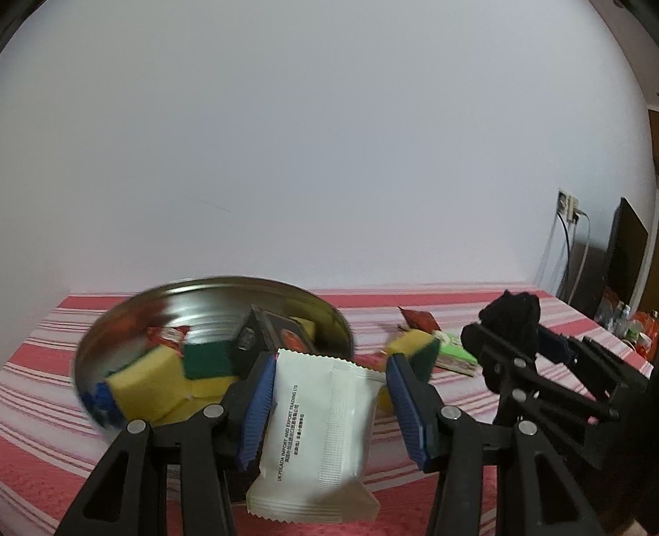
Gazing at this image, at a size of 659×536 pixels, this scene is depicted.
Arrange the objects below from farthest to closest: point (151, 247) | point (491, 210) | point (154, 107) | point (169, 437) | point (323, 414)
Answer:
point (491, 210) > point (151, 247) > point (154, 107) > point (323, 414) > point (169, 437)

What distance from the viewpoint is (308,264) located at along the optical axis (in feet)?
1.61

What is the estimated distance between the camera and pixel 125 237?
0.38 meters

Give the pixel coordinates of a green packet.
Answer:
[459,353]

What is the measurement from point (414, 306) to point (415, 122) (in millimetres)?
331

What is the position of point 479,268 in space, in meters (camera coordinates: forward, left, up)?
(0.613, -0.376, 0.003)

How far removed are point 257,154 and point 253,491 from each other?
0.42m

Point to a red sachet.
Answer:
[417,317]

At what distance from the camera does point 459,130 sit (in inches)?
17.74

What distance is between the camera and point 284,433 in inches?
3.84

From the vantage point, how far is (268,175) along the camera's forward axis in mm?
410

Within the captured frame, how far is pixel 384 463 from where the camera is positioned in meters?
0.17

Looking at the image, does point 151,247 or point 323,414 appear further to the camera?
point 151,247

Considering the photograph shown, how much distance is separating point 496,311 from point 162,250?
1.558ft

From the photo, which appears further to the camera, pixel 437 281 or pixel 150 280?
pixel 437 281

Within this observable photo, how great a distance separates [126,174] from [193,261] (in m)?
0.20

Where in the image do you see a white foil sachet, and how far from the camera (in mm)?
[318, 432], 99 mm

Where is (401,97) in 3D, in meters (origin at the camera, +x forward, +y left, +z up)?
(0.396, -0.124, 0.298)

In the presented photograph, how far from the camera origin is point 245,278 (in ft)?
1.07

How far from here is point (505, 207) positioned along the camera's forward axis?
1.836 ft
